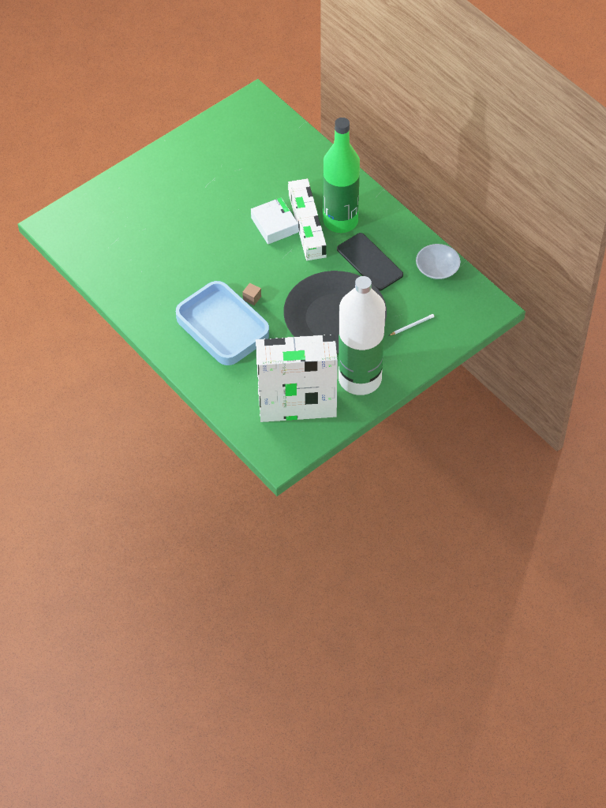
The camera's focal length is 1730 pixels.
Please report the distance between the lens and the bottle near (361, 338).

10.9 feet.

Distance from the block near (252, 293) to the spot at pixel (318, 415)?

1.1 feet.

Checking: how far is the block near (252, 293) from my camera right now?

11.8 feet.

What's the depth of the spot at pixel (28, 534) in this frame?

13.6 feet.

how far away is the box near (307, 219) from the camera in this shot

12.1 feet.

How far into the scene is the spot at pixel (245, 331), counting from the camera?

11.7 feet.

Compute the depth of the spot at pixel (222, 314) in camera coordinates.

11.8 feet.

